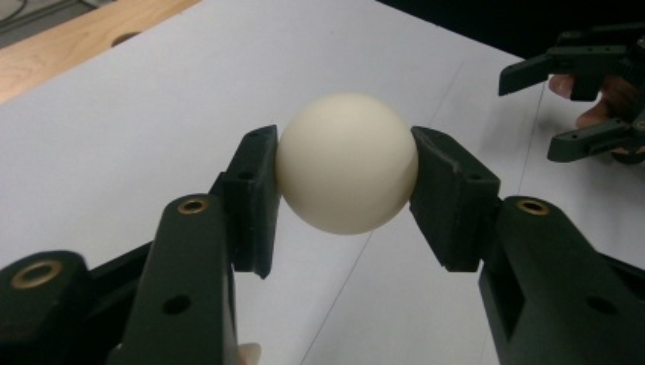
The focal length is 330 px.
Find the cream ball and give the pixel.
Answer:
[347,163]

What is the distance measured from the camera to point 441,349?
0.647ft

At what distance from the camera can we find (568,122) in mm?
347

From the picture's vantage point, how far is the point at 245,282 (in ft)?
0.666

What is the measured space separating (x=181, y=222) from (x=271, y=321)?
0.143m

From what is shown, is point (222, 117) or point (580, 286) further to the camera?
point (222, 117)

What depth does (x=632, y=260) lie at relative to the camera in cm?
25.4

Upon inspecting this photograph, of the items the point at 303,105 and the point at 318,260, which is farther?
the point at 303,105

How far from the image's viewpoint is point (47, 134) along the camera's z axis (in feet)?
0.804

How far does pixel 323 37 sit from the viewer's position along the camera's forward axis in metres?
0.381

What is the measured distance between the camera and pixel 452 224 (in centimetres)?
8.0

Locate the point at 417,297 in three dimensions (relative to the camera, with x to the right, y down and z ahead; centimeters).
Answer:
(6.2, 7.4, 21.4)

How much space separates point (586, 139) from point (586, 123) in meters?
0.101

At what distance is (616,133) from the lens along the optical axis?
0.212 m

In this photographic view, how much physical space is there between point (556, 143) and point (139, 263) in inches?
9.93

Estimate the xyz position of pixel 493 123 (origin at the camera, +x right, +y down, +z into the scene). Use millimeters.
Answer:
(172, -59, 331)

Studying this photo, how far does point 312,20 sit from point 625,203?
37.0cm

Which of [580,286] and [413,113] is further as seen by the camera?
[413,113]
